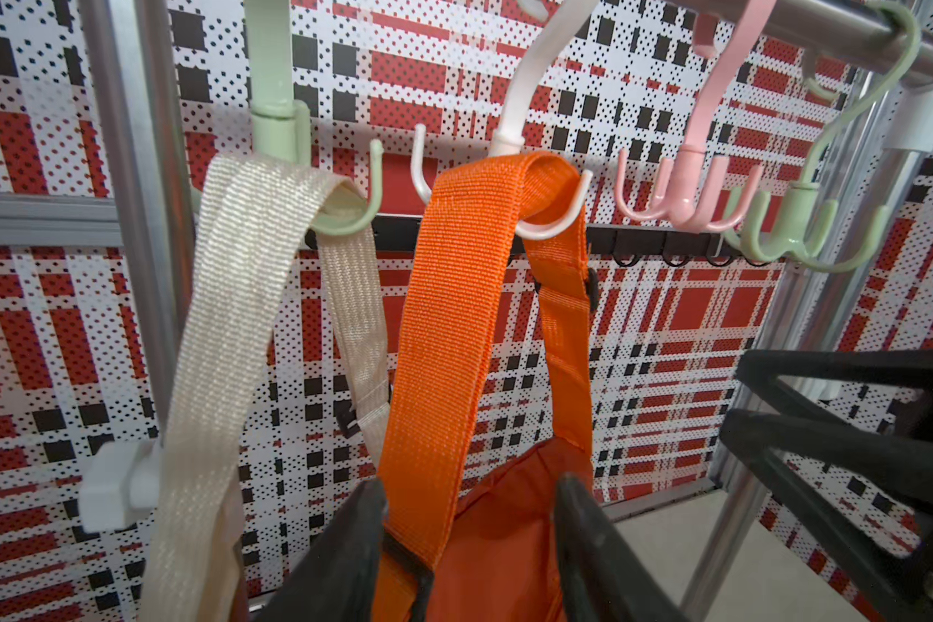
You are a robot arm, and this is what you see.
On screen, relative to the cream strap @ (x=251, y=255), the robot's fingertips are lower.
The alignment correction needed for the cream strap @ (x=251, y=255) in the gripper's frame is 6 cm left and 5 cm up.
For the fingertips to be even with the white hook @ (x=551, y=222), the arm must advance 12 cm.
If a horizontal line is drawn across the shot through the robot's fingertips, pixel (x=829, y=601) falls below it.
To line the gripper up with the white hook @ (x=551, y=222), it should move 4 cm right and 3 cm up.
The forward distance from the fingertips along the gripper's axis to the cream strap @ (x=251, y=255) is 3 cm.
